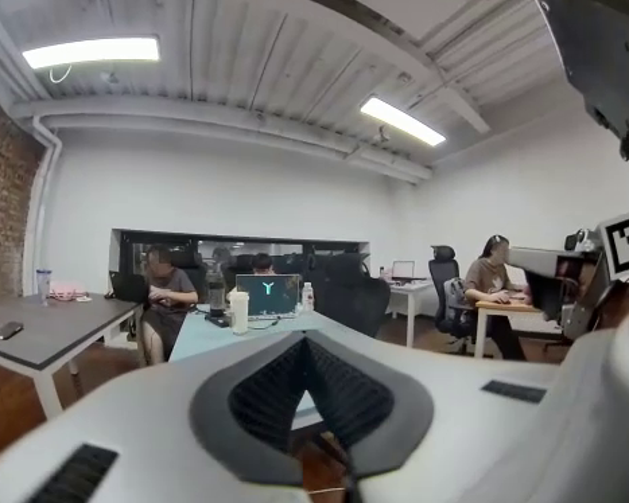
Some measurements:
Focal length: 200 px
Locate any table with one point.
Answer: (198,336)
